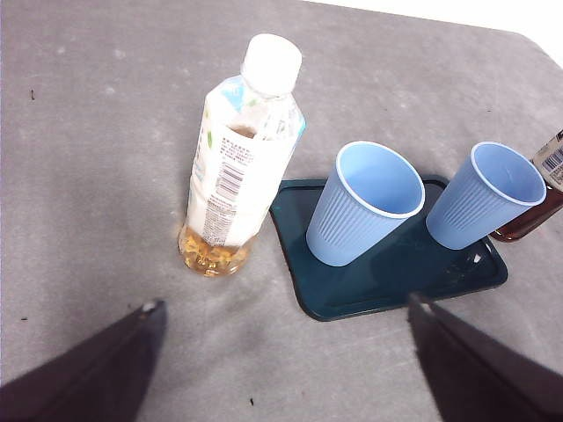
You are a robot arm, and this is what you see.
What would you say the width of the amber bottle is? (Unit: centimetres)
Roughly 5.9 cm.

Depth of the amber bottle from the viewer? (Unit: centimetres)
Approximately 25.4 cm.

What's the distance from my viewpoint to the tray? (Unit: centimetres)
Depth: 40.7 cm.

